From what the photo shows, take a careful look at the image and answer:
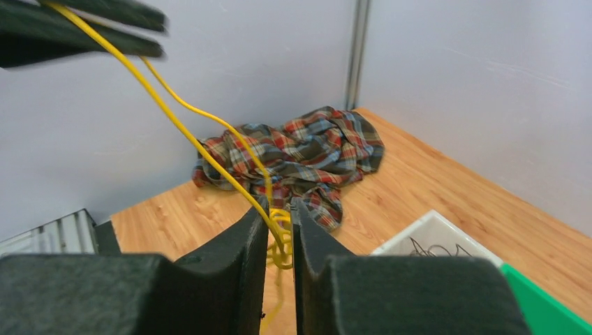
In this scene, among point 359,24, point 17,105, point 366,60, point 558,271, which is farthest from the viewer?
point 366,60

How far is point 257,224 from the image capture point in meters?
0.106

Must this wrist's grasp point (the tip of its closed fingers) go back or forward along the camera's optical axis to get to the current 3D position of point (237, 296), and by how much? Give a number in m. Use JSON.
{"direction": "back", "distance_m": 0.084}

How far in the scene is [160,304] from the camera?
0.035m

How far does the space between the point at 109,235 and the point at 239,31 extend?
0.471 meters

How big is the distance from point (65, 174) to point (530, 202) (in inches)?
35.65

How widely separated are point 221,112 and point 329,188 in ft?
0.964

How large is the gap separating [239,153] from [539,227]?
1.929ft

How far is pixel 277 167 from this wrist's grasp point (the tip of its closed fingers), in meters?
0.444

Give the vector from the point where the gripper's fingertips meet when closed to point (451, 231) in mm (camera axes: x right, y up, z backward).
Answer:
(254, -83, -319)

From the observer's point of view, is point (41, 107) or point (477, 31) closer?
point (41, 107)

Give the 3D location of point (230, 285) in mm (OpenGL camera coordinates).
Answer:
(-12, -22, -56)

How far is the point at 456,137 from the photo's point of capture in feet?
2.249

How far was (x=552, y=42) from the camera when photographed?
0.482 metres

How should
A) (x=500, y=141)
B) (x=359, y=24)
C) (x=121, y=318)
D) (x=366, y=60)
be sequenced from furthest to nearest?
(x=366, y=60) → (x=359, y=24) → (x=500, y=141) → (x=121, y=318)

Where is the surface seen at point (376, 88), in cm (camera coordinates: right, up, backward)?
(22.9, 21.3, -82.3)

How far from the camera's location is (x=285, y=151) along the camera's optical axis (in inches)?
24.70

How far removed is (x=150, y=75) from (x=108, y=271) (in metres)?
0.589

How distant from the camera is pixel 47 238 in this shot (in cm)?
55.1

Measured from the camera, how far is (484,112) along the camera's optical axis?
0.613 m

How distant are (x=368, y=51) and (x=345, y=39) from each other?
0.075 meters

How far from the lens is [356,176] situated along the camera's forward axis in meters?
0.642

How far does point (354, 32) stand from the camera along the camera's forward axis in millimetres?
772

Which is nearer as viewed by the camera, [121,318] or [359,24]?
[121,318]

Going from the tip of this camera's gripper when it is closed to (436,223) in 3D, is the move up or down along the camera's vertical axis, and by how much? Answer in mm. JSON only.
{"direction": "down", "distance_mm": 75}

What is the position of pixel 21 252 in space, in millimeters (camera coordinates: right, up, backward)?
(-484, -154, -529)

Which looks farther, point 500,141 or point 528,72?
point 500,141
